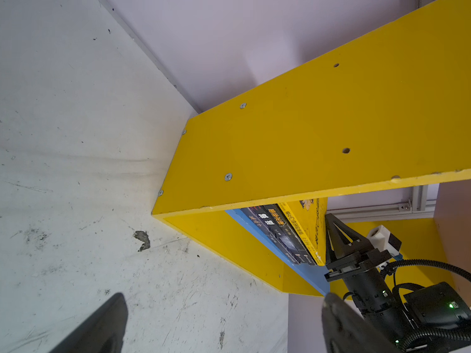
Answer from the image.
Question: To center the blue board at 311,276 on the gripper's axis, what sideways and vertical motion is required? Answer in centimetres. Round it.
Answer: The sideways and vertical offset from the gripper's axis to the blue board at 311,276 is 19 centimetres to the right and 29 centimetres down.

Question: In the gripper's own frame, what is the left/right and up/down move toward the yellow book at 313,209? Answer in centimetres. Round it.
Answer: It's 14 centimetres to the right and 10 centimetres down.

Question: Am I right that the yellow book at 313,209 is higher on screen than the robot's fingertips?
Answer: Yes.

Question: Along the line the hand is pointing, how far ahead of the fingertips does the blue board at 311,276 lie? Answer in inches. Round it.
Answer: 11 inches in the pointing direction.

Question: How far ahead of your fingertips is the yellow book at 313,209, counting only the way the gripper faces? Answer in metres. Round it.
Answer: 0.23 metres.

